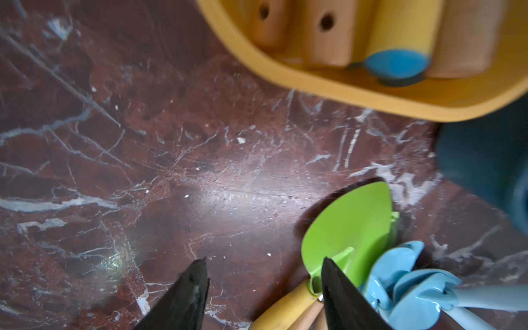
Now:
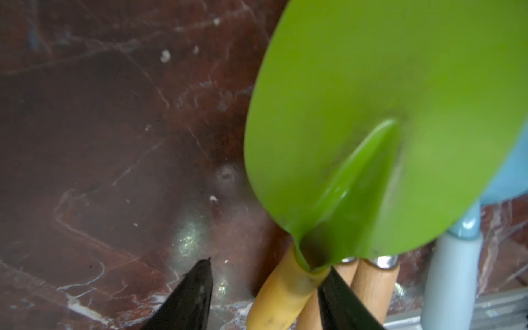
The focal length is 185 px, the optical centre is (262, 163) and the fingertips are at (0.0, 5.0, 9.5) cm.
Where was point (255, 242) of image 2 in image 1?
[275, 282]
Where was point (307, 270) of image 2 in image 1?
[311, 293]
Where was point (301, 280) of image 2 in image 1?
[307, 298]
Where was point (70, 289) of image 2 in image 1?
[152, 286]
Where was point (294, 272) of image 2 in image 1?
[304, 294]
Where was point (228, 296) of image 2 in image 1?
[240, 316]
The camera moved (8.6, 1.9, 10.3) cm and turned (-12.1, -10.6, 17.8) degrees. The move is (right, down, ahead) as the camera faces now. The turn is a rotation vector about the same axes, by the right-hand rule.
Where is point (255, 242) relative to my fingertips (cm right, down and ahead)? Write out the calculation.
Match in image 1: (275, 282)
Lens distortion: small
Corrected for the turn = (275, 282) rotated by (12.1, 10.6, -17.8) degrees = (335, 223)
Disparity in x = 335 - 255 = 80 px
Pixels from centre = 335 - 262 = 73 px
Depth = (focal length × move right - pixels from centre × move ahead) / disparity = (185 × 8.6 - 73 × 10.3) / 80 = (1591 - 751.9) / 80 = 839.1 / 80 = 10.5 cm
Right of the camera ≈ -0.4 cm
Down from the camera ≈ 4.2 cm
From the fingertips = (right, down, depth) - fingertips = (-0.4, 4.2, 10.5) - (0.0, 5.0, 9.5) = (-0.4, -0.8, 1.0) cm
Between the fingers? maybe
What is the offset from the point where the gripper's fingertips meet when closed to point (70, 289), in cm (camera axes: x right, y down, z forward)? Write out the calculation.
Match in image 1: (152, 286)
Lens distortion: small
Corrected for the turn = (152, 286) rotated by (12.1, 10.6, -17.8) degrees = (232, 248)
Disparity in x = 232 - 70 = 162 px
Pixels from centre = 232 - 262 = -30 px
Depth = (focal length × move right - pixels from centre × move ahead) / disparity = (185 × 8.6 - (-30) × 10.3) / 162 = (1591 - (-309)) / 162 = 1900 / 162 = 11.7 cm
Right of the camera ≈ -12.2 cm
Down from the camera ≈ 7.5 cm
From the fingertips = (right, down, depth) - fingertips = (-12.2, 7.5, 11.7) - (0.0, 5.0, 9.5) = (-12.2, 2.5, 2.2) cm
Between the fingers? no
